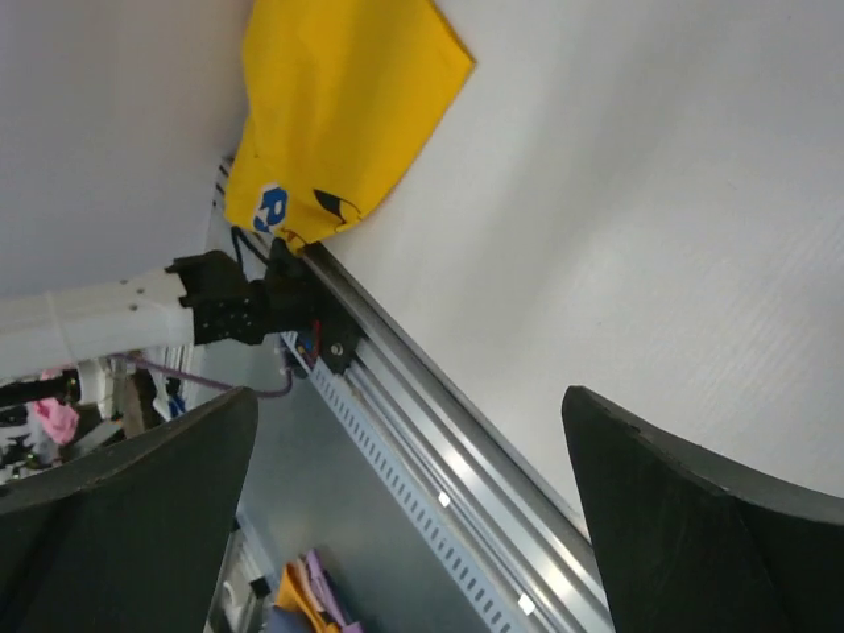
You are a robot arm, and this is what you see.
**Question:** Distance from the jaw tips to the yellow cloth at (352, 79) along the approach axis (cm)?
**Answer:** 42.7 centimeters.

**Question:** By how much, and which way, is the yellow cloth at (352, 79) off to the side of the gripper (cm)?
**Answer:** 6.3 centimeters left.

